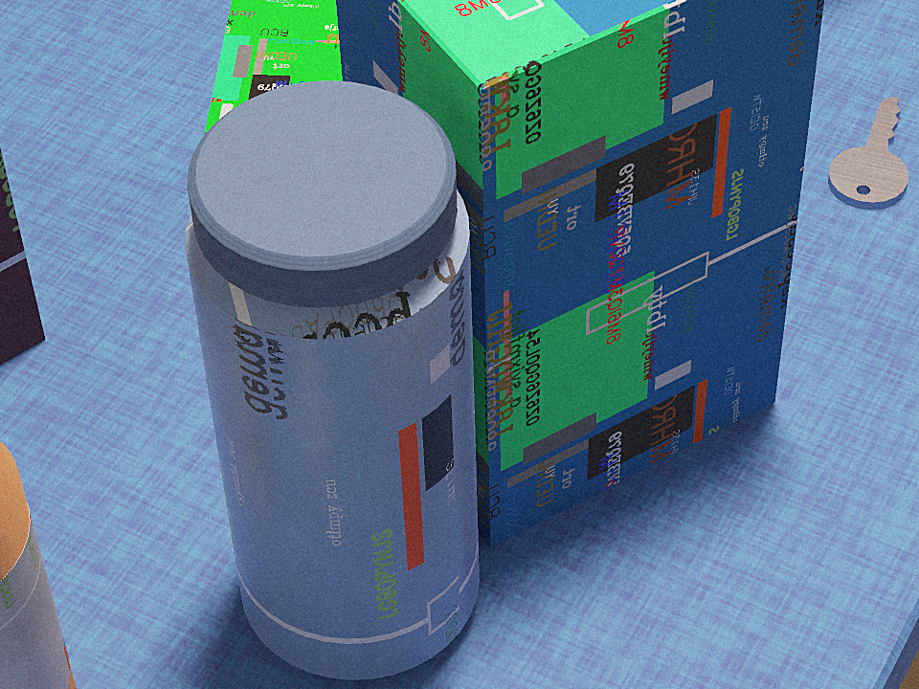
Which is closer to the camera if you compare the jar located at <340, 372> and the key located at <871, 166>? the jar
Pixel <795, 252> or pixel <18, 608>, which one's closer? pixel <18, 608>
Say the depth of pixel <260, 9>. A rough figure will do. about 0.70 m
